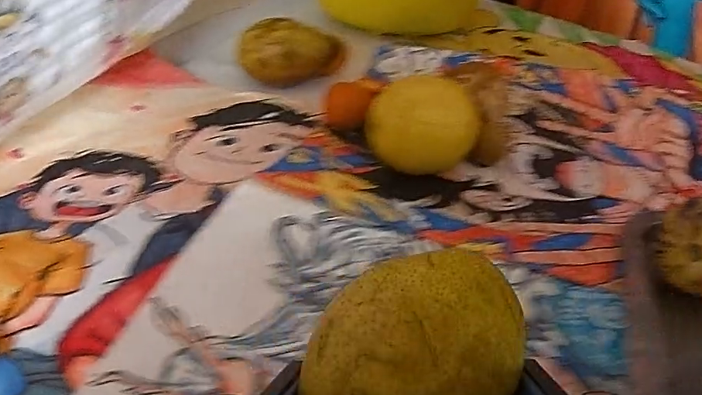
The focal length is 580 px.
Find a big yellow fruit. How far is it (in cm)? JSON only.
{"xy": [422, 123], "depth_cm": 29.6}
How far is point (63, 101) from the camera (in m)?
0.305
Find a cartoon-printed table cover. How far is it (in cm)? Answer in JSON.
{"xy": [20, 239], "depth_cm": 22.5}
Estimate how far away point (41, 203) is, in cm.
25.1
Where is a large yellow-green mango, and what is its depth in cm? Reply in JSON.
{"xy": [411, 371], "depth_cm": 11.7}
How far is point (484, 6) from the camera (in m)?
0.654
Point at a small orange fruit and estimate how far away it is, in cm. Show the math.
Pixel: (349, 104)
Endpoints: (333, 131), (359, 79)
Span in pixels = sqrt((359 - 333)**2 + (131 - 79)**2) = 58 px
True span ~ 3.7 cm
Distance from the camera = focal length * true span / span in pixels = 580 * 3.7 / 58 = 37.0 cm
